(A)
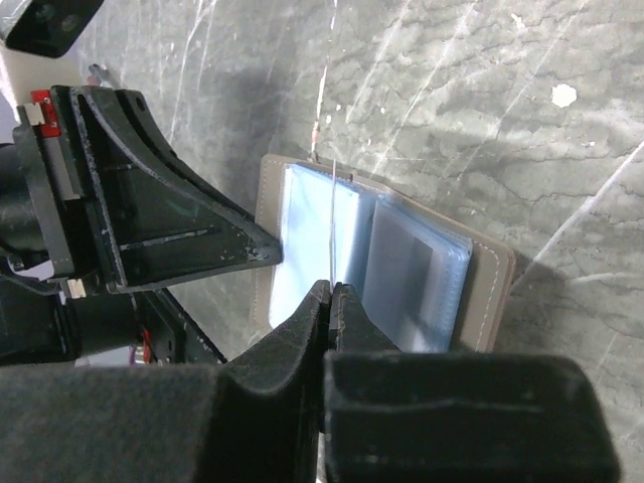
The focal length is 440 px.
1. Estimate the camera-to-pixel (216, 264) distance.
~24 cm
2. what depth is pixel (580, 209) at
~13 cm
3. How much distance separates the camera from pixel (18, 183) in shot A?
~22 cm
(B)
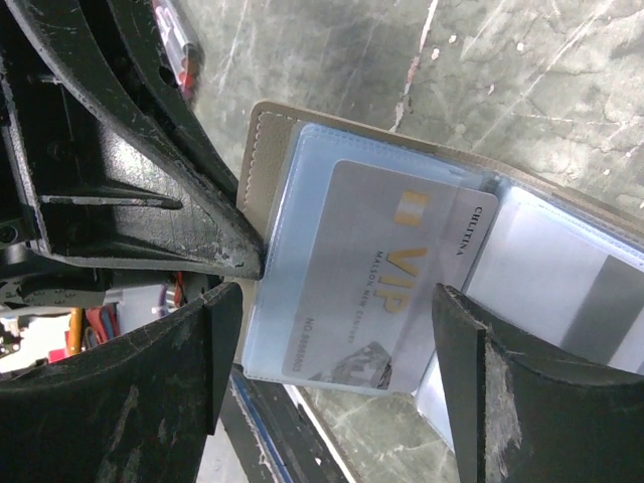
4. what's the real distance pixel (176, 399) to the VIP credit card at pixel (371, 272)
~7 cm
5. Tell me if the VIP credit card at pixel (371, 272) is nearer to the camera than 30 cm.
Yes
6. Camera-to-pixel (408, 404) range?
~19 cm
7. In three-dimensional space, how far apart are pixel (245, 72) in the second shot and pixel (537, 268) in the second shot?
~25 cm
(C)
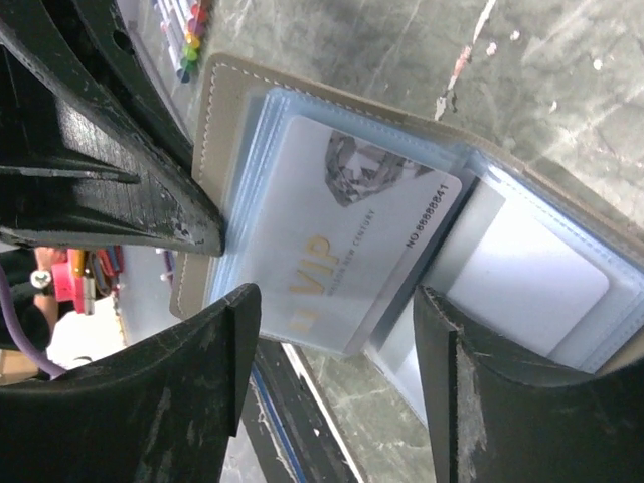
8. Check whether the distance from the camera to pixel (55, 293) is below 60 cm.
No
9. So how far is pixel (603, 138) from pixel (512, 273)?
~4 cm
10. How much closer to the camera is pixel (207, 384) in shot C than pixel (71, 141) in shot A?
10 cm
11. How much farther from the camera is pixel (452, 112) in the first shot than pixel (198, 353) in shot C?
7 cm
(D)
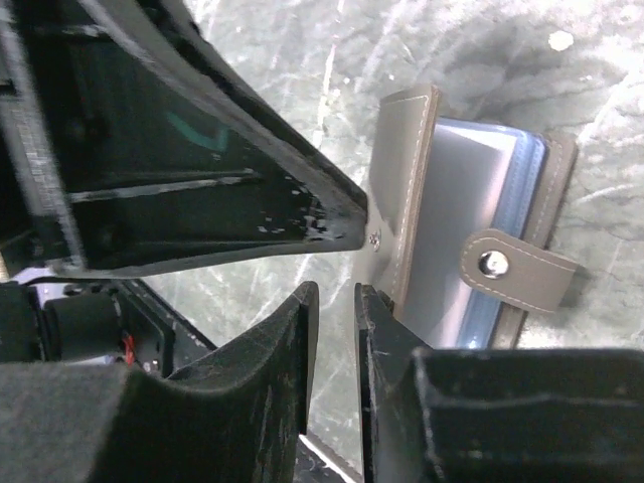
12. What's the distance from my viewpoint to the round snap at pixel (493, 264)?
~15 cm
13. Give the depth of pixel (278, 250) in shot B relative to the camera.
~14 cm
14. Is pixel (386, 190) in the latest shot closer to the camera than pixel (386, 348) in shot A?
No
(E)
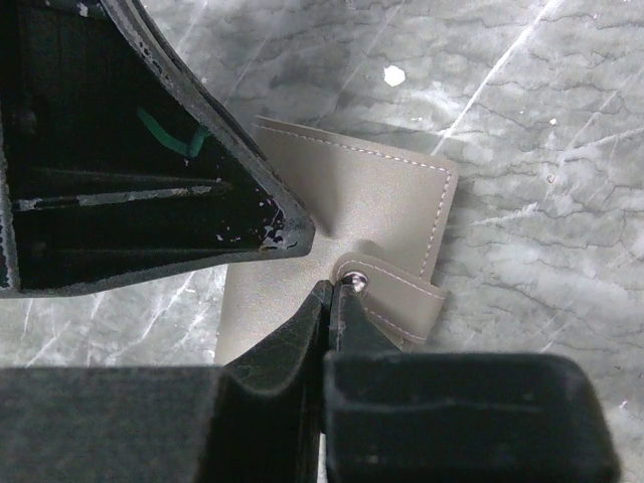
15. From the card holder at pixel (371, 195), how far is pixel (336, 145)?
~2 cm
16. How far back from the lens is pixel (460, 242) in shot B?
~14 cm
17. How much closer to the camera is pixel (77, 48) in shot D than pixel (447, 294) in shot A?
4 cm
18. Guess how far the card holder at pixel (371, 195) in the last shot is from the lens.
~15 cm
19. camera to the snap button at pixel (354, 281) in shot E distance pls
~15 cm
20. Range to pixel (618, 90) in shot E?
~13 cm
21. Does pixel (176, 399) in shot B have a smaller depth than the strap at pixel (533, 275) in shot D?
Yes
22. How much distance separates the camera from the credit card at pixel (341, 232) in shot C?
~14 cm
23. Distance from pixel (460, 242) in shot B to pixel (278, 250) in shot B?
~6 cm
